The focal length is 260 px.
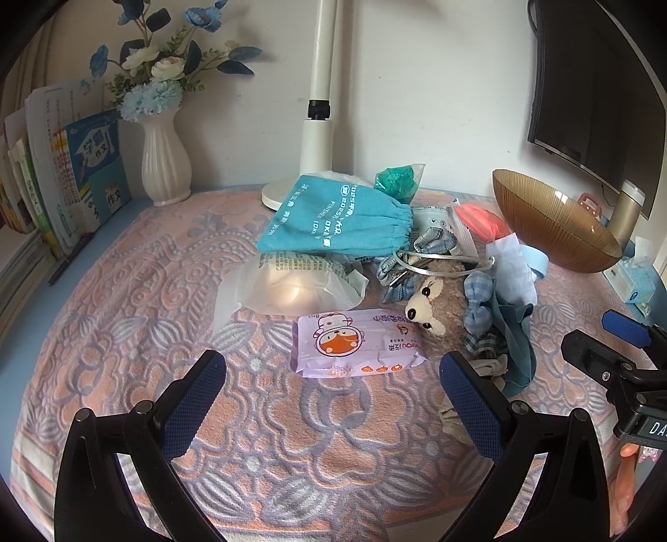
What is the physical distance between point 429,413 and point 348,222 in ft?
0.487

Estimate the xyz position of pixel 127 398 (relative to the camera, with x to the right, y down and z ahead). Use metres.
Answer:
(-0.136, 0.080, 0.117)

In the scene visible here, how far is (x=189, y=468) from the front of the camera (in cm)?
9.5

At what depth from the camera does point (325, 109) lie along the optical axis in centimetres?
30.7

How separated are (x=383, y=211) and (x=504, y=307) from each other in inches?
4.57

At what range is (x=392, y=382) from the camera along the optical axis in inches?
5.89

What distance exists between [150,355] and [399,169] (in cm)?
24.4

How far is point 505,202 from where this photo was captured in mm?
284

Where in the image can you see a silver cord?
(445, 274)

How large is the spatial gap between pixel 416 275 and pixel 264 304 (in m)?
0.109

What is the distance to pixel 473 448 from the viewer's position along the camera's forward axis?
110 millimetres

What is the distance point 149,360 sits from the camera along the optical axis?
0.472 feet

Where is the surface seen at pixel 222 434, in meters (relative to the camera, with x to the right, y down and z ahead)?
(-0.061, 0.088, 0.116)

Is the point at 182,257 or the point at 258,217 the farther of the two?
the point at 258,217

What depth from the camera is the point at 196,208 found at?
314mm

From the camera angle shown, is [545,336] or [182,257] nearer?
[545,336]

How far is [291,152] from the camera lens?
400mm

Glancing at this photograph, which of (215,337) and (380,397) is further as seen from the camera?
(215,337)
